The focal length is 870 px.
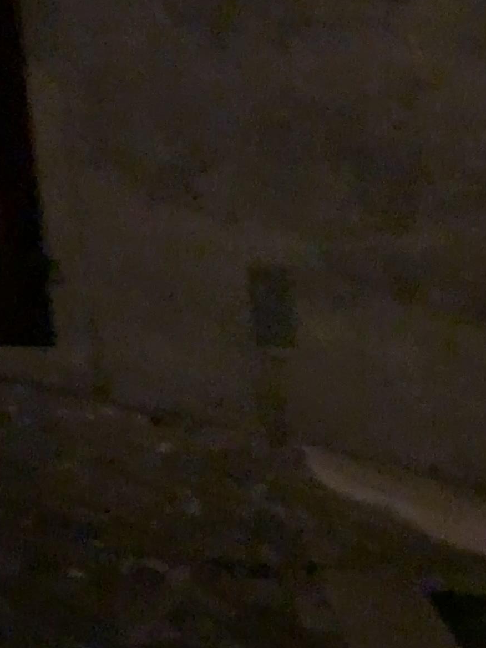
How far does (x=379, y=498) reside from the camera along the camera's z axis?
293 cm

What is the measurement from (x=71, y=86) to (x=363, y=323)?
1325mm

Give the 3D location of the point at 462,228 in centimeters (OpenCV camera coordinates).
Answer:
(74, -32, 287)

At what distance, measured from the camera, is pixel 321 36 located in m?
2.81

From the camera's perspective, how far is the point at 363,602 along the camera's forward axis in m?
2.34

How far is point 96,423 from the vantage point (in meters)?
3.17

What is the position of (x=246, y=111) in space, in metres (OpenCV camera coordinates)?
(0.01, -0.72, 2.94)

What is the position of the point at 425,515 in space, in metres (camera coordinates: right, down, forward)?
(0.61, 0.63, 2.88)

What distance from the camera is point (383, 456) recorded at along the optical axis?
10.3 feet

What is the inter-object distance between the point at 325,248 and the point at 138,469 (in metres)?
0.98

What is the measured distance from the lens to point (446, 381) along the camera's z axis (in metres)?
3.03

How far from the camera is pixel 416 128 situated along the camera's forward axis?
2.81 m

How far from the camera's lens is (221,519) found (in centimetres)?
270

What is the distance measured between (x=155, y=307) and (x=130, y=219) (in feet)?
1.09

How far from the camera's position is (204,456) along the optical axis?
3.08 metres
